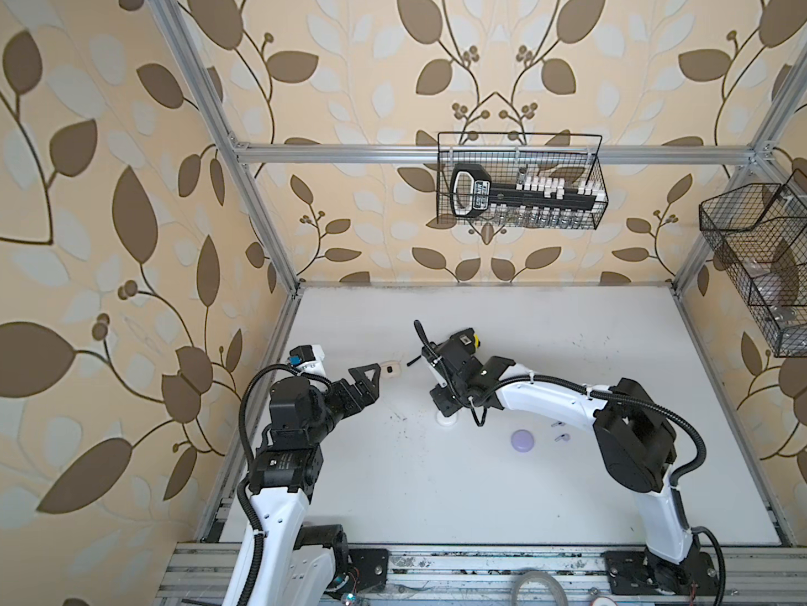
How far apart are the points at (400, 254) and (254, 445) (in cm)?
61.8
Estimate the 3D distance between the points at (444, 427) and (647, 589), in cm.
48.7
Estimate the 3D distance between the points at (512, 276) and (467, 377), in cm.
59.7
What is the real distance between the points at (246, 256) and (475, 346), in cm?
62.8
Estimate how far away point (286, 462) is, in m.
0.55
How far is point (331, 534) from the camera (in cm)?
66.8
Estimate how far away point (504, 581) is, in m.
0.74
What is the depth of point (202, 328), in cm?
86.5
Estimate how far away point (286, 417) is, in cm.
56.5
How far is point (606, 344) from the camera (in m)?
1.09
